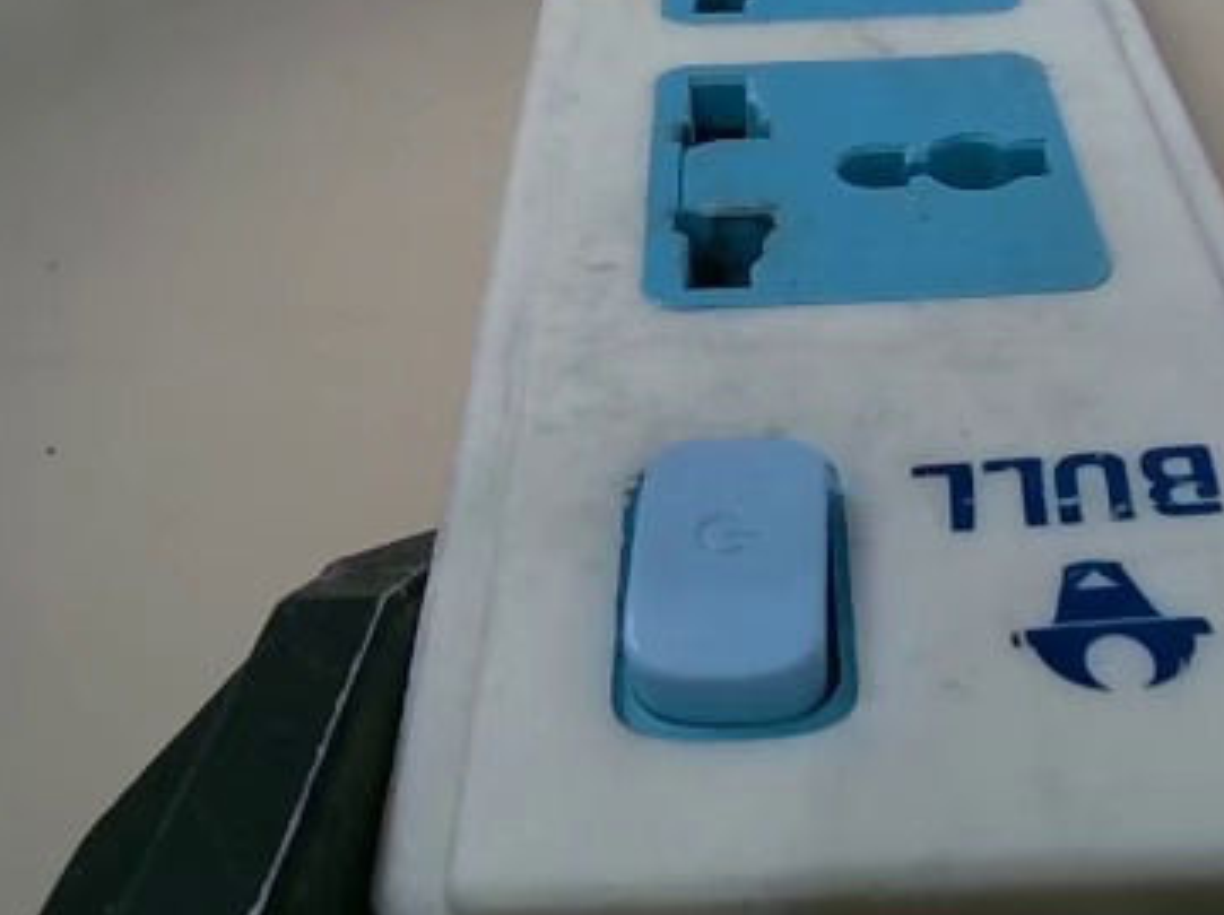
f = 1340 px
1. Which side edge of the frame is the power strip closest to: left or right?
right
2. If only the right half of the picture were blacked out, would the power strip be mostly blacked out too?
yes
